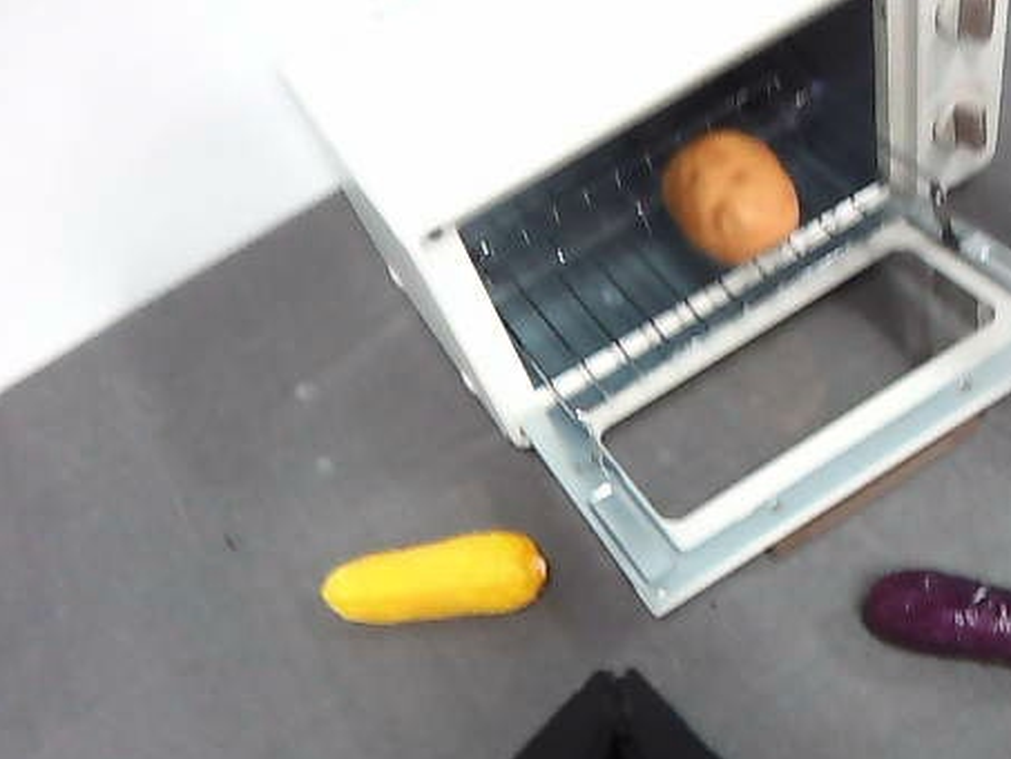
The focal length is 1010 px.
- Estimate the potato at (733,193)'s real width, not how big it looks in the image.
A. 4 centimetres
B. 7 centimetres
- B
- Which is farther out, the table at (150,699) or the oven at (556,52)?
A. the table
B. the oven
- A
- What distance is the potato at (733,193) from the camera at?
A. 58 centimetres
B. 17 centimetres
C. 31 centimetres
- A
